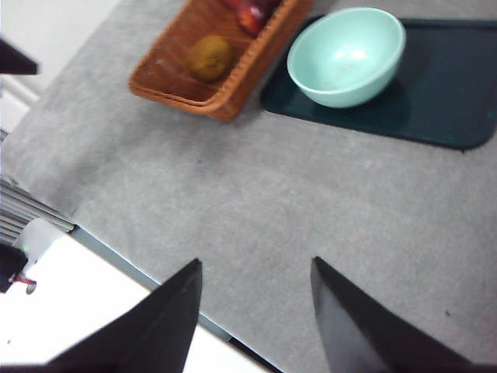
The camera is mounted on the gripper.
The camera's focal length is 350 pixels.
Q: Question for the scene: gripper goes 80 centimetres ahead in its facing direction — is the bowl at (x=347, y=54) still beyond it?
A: No.
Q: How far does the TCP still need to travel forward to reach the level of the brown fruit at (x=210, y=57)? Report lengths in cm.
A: 40.7 centimetres.
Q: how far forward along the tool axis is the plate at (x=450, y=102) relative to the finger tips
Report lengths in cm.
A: 25.6 centimetres.
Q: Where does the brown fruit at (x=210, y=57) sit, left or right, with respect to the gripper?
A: Left.
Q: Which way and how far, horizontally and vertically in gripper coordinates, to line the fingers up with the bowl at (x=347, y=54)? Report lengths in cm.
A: Right: 11.2 centimetres, up: 6.6 centimetres.
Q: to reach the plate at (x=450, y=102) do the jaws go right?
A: Yes.
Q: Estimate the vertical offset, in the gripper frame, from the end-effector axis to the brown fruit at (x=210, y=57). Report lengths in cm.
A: Up: 6.2 centimetres.
